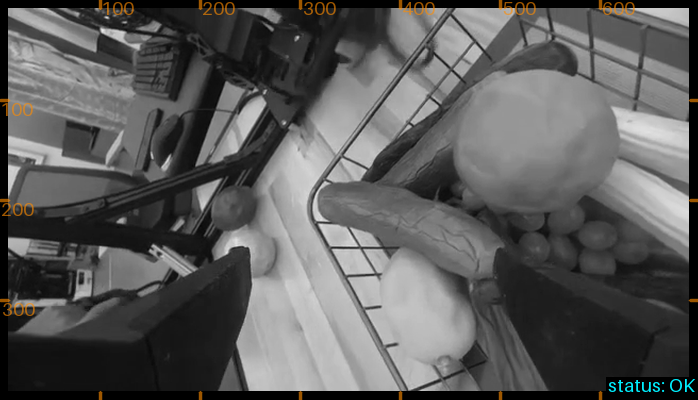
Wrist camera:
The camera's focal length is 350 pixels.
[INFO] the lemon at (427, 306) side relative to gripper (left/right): Right
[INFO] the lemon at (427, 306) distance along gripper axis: 6.8 cm
